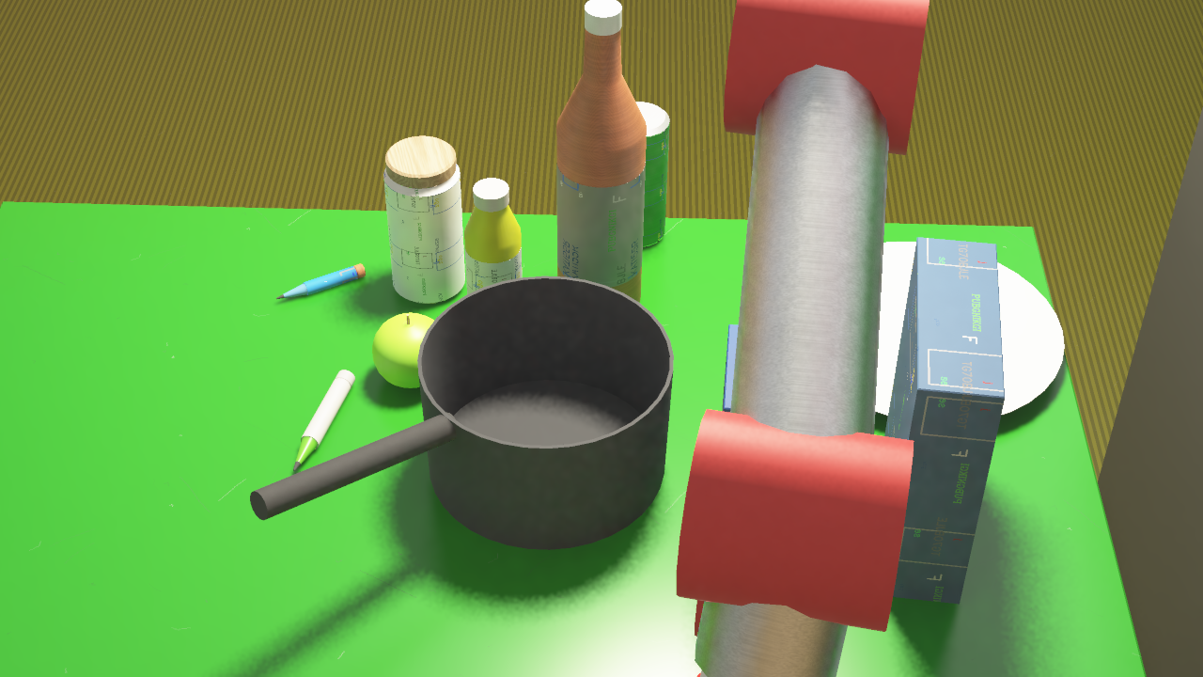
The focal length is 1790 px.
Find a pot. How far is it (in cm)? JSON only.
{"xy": [527, 393], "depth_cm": 152.9}
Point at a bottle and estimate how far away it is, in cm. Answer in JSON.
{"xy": [601, 165], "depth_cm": 149.0}
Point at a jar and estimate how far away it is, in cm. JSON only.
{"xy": [425, 219], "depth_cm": 155.0}
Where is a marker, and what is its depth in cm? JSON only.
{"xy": [327, 281], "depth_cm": 162.7}
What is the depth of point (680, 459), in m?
1.478
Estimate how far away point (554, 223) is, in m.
1.712
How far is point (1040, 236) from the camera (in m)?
3.084
